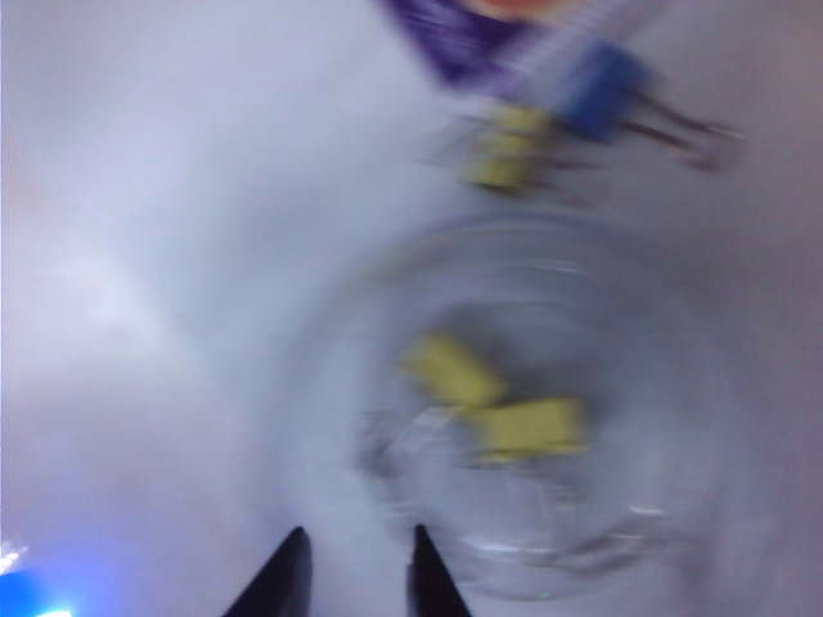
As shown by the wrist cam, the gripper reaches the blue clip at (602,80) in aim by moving up.
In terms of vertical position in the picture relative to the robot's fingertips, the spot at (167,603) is further down.
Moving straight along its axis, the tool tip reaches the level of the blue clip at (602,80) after 126 mm.
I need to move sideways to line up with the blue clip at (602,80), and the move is 62 mm right.
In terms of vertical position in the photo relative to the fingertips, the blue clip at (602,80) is further up.
